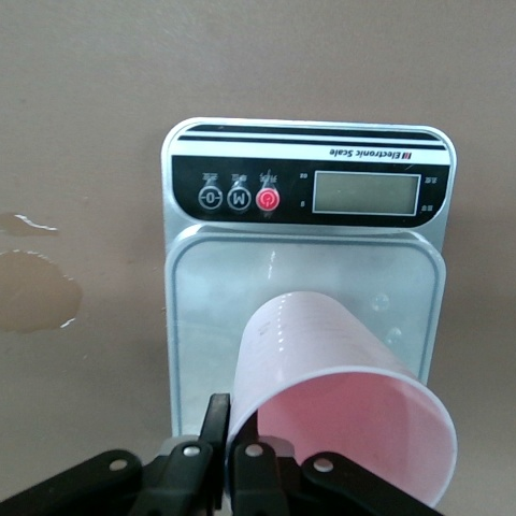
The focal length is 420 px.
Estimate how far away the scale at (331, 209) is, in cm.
21.6
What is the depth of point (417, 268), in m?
0.215
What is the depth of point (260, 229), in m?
0.218
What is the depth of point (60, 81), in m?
0.212
